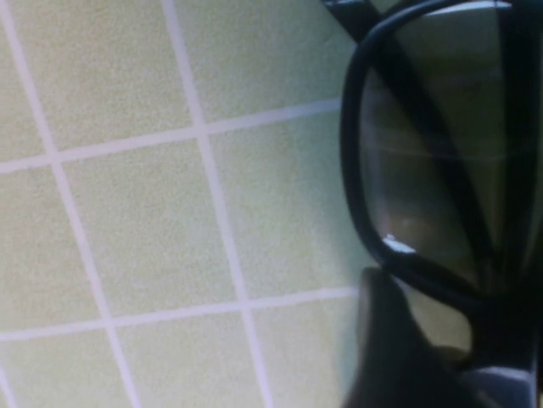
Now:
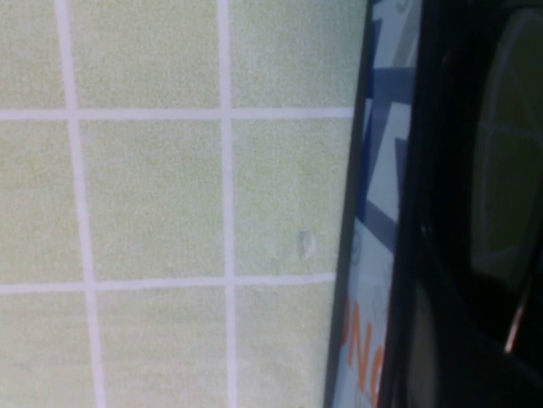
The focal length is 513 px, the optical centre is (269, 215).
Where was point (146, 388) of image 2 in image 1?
out of view
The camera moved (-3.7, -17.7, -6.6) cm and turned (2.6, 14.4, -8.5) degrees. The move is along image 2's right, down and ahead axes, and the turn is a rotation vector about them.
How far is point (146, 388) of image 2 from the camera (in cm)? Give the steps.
Same point in image 1: out of view, so can't triangulate
Estimated depth ~ 15.7 cm
